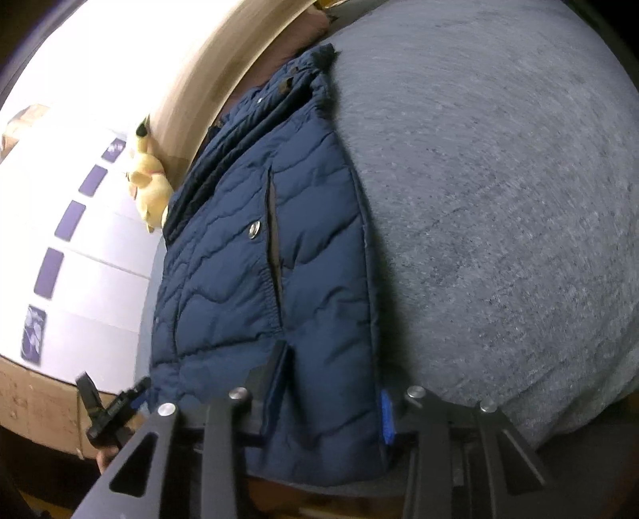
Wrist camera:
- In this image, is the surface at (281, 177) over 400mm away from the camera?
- nope
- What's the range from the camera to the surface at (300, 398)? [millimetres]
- 116mm
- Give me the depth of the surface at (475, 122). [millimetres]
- 103mm
